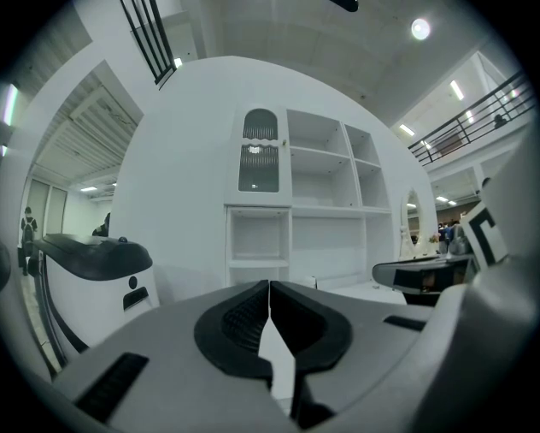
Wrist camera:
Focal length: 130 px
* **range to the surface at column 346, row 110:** 110.2cm
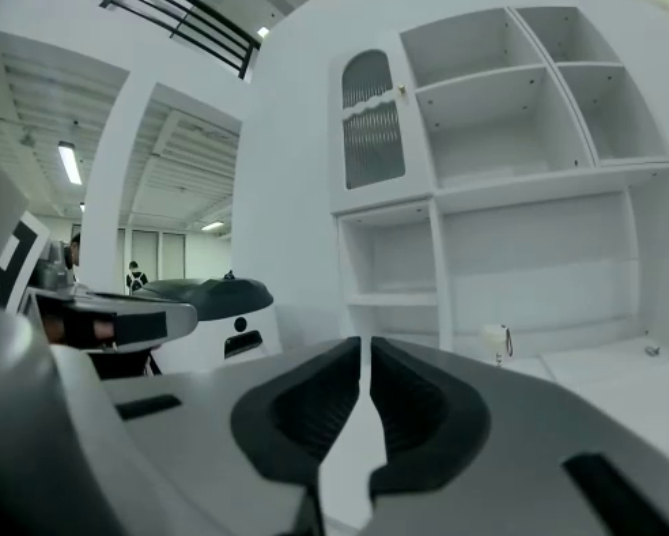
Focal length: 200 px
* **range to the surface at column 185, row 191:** 354.4cm
